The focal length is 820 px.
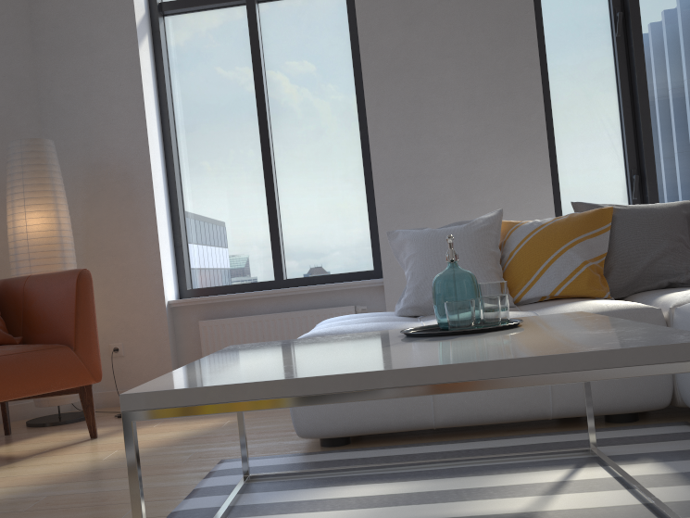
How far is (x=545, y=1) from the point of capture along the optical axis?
17.2ft

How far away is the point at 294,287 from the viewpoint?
4952mm

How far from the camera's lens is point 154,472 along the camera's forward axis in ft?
9.46

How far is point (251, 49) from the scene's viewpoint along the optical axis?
5191 millimetres

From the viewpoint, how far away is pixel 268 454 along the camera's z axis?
118 inches

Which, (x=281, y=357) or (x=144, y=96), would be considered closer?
(x=281, y=357)

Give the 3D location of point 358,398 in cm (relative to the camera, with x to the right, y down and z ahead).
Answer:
(2, 25, 148)

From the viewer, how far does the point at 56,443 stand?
3708mm

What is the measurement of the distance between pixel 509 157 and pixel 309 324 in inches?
59.0

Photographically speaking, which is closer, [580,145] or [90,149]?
[90,149]

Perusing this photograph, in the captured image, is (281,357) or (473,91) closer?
(281,357)

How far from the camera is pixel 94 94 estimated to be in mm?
4888

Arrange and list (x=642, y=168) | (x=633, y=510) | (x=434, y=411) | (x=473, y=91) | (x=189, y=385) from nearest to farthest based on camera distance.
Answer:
1. (x=189, y=385)
2. (x=633, y=510)
3. (x=434, y=411)
4. (x=473, y=91)
5. (x=642, y=168)

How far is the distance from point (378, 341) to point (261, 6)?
3719 millimetres

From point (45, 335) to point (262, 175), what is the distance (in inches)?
77.7

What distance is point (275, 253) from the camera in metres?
5.15

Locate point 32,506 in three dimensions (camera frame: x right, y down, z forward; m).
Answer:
(-0.99, 0.79, 2.54)

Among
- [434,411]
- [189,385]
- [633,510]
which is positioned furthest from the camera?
[434,411]

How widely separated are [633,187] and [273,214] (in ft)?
7.24

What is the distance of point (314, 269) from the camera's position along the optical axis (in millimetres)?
5266

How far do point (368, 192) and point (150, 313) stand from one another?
1.53m

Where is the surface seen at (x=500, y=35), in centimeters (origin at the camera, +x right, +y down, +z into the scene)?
(88, -127, 477)

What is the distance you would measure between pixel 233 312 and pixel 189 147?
116cm
